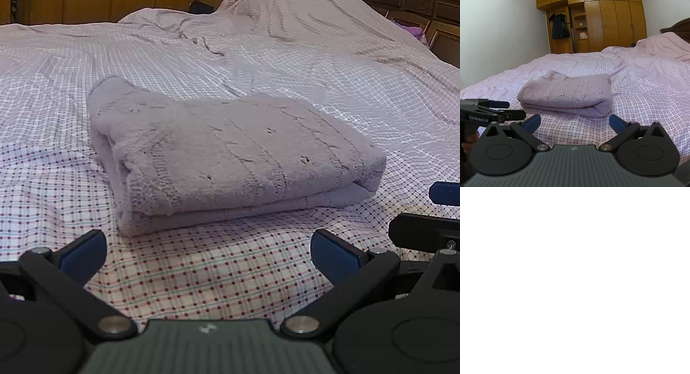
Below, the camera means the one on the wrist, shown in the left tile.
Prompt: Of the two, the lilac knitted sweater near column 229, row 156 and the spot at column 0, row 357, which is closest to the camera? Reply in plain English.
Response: Of the lilac knitted sweater near column 229, row 156 and the spot at column 0, row 357, the camera is closer to the spot at column 0, row 357.

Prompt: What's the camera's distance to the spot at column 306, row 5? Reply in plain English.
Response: The estimated depth of the spot at column 306, row 5 from the camera is 1.345 meters.

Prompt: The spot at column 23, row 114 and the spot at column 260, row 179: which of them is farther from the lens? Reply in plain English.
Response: Of the two, the spot at column 23, row 114 and the spot at column 260, row 179, the farther is the spot at column 23, row 114.

